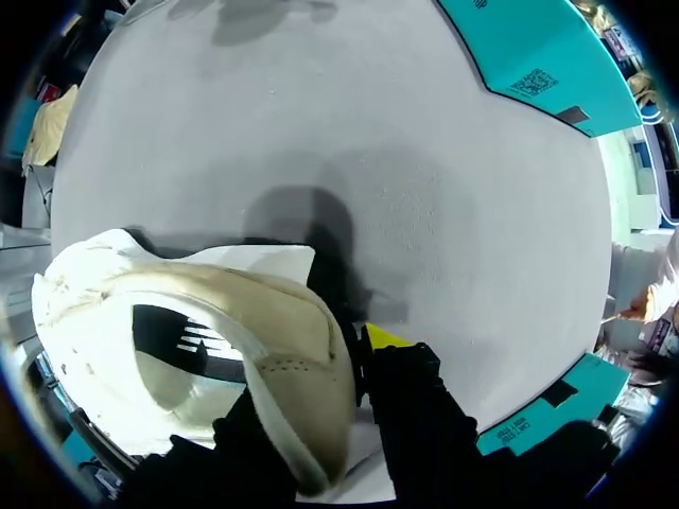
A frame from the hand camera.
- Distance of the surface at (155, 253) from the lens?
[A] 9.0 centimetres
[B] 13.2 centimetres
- [B]
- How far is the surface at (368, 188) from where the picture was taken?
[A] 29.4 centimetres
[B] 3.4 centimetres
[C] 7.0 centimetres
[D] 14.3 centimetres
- [D]
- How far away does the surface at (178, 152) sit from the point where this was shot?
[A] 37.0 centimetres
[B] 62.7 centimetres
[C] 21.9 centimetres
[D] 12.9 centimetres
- [D]
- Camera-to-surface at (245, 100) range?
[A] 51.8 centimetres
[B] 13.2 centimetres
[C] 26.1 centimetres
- [B]
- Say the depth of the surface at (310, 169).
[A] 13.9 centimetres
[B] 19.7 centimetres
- [A]
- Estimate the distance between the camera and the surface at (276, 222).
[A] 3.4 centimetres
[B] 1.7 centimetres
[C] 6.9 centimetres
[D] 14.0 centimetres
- [D]
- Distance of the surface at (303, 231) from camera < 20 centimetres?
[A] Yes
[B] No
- [A]
